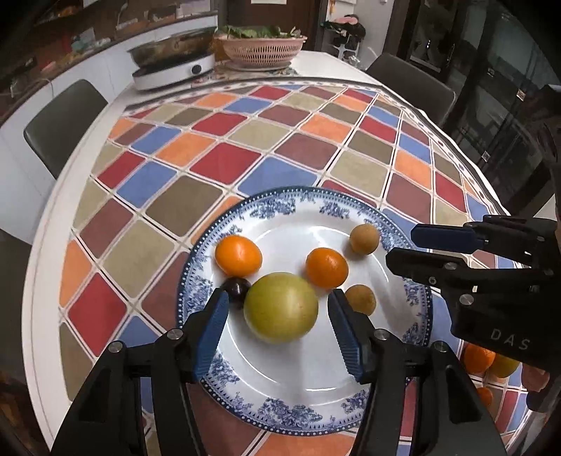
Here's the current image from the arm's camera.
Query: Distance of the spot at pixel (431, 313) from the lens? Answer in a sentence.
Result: As far as I can tell, the spot at pixel (431, 313) is 0.150 m from the camera.
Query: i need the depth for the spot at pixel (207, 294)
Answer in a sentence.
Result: The camera is separated from the spot at pixel (207, 294) by 0.159 m.
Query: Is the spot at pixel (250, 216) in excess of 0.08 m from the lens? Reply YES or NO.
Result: YES
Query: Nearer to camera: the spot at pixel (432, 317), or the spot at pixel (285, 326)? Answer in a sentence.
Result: Of the spot at pixel (432, 317) and the spot at pixel (285, 326), the one in front from the camera's view is the spot at pixel (285, 326).
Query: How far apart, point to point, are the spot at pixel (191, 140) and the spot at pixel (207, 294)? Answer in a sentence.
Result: The estimated distance from the spot at pixel (207, 294) to the spot at pixel (191, 140) is 0.231 m.
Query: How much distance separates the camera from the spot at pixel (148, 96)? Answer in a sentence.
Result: Relative to the camera, the spot at pixel (148, 96) sits at a depth of 0.394 m.
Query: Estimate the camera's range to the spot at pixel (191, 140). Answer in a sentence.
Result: In camera coordinates, the spot at pixel (191, 140) has a depth of 0.275 m.
